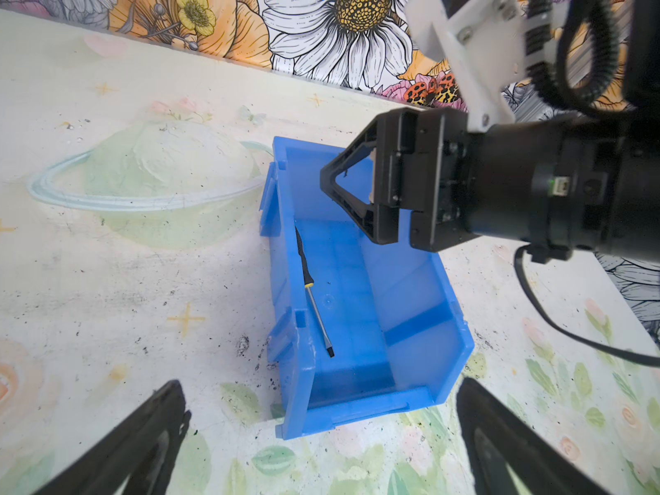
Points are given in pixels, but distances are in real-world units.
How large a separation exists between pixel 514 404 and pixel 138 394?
0.41 metres

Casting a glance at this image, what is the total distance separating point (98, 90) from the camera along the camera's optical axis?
356mm

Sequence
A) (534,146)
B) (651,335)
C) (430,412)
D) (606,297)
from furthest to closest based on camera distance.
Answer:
1. (651,335)
2. (606,297)
3. (430,412)
4. (534,146)

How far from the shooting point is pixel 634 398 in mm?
440

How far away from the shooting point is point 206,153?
36.9 centimetres

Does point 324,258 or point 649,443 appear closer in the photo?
point 324,258

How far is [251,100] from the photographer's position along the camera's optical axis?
452 mm

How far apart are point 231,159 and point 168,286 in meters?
0.18

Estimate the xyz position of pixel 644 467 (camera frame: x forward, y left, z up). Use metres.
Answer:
(0.385, -0.413, -0.270)

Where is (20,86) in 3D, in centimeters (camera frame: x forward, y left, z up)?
(31.8, 37.2, 18.0)

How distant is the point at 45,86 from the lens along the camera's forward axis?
0.33 metres

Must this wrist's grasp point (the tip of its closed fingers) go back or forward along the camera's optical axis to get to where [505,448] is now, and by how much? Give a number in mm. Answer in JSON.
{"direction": "back", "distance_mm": 20}

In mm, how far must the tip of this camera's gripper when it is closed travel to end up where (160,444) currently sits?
49

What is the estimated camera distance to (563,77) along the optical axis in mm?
121

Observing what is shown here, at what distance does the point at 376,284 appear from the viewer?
35.1cm

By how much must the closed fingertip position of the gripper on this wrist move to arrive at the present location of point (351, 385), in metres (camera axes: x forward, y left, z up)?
(0.198, -0.025, -0.086)

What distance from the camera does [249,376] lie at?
26.5cm

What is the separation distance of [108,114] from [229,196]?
0.18 meters

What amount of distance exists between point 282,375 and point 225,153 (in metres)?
0.28

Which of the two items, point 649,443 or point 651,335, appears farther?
point 651,335

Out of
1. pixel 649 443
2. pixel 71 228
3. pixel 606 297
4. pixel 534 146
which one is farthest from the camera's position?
pixel 606 297

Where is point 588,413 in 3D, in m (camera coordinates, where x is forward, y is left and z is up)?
(0.393, -0.351, -0.211)

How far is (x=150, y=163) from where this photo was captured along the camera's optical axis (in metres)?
0.33

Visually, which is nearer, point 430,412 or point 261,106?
point 430,412

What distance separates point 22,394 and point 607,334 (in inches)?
29.95

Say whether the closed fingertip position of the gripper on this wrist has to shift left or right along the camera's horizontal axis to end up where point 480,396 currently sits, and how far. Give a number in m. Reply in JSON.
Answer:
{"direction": "right", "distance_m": 0.049}

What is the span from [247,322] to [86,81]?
37.3cm
